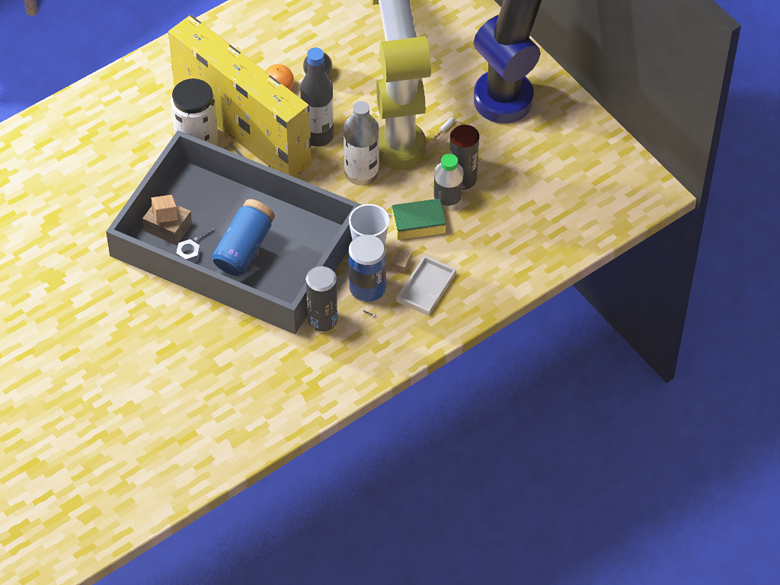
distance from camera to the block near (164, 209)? 14.0 ft
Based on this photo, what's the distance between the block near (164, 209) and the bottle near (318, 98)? 1.2 ft
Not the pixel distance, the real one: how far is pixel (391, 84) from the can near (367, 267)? 1.1 ft
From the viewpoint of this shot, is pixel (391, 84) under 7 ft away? no
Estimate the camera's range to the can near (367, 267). 13.7 ft
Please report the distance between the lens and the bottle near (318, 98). 14.2 ft
